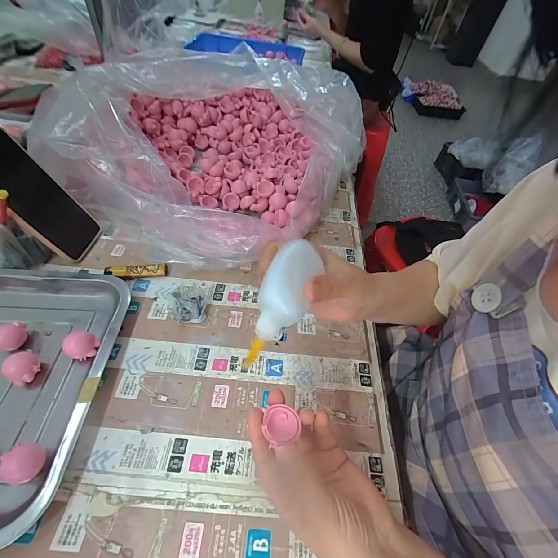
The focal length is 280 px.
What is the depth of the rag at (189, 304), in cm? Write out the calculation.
Edge pixels: (167, 306), (206, 306)
Actual span ≈ 4.9 cm
Span in pixels = 206 − 167 = 39 px
Distance = focal length × actual span / span in pixels = 280 × 4.9 / 39 = 35.2 cm
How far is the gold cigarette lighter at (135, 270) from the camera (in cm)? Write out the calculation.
Edge pixels: (103, 273), (167, 269)
Actual span ≈ 8.9 cm
Span in pixels = √((167 − 103)² + (273 − 269)²) = 64 px
Distance = focal length × actual span / span in pixels = 280 × 8.9 / 64 = 38.9 cm
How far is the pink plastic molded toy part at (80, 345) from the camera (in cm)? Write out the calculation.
Edge pixels: (62, 345), (99, 345)
Actual span ≈ 4.2 cm
Span in pixels = 99 − 62 = 37 px
Distance = focal length × actual span / span in pixels = 280 × 4.2 / 37 = 31.8 cm
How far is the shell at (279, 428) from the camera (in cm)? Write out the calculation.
Edge pixels: (276, 403), (276, 448)
Actual span ≈ 3.4 cm
Span in pixels = 448 − 403 = 45 px
Distance = focal length × actual span / span in pixels = 280 × 3.4 / 45 = 21.2 cm
